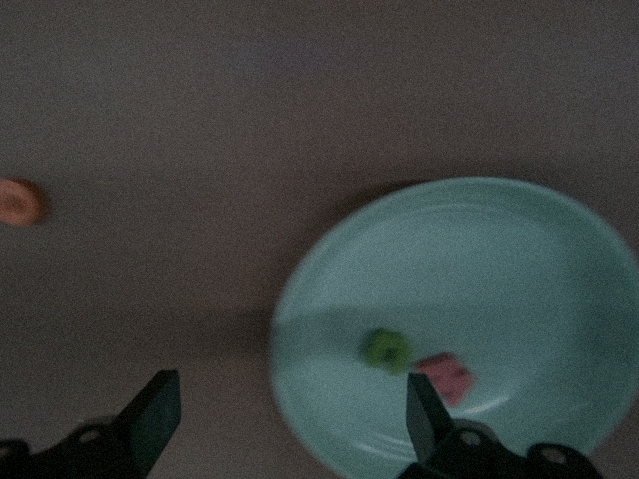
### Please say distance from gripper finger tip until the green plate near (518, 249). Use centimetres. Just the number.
13.5

